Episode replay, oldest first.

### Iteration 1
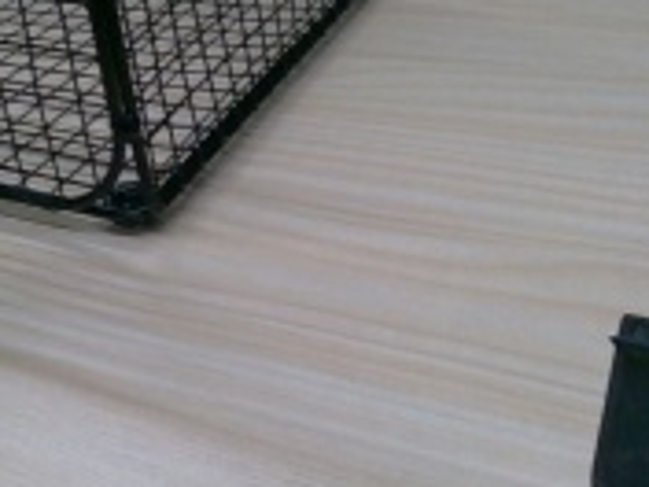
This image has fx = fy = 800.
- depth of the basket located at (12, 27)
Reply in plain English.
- I'd say 0.351m.
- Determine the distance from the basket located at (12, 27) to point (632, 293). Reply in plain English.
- Straight line: 0.281m.
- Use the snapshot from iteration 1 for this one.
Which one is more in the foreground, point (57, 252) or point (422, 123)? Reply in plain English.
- Should be point (57, 252).
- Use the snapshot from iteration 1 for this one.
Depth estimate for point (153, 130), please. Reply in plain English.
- That's 0.247m.

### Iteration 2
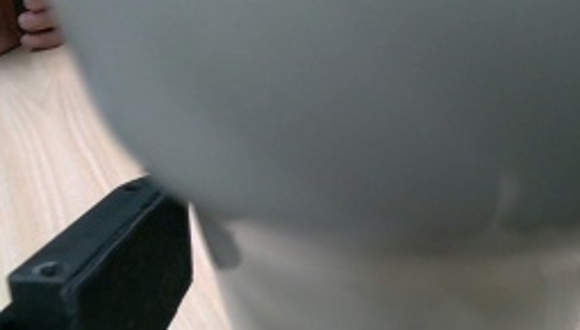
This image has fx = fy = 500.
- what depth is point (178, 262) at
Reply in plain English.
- The depth is 0.092m.
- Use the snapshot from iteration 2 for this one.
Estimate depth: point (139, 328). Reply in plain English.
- I'd estimate 0.079m.
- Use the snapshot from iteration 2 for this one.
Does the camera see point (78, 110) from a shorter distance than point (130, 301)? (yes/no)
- no
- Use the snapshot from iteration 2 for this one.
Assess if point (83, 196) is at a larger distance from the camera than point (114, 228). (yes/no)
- yes
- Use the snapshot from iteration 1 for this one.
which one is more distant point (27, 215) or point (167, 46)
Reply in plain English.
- Point (167, 46) lies farther out.
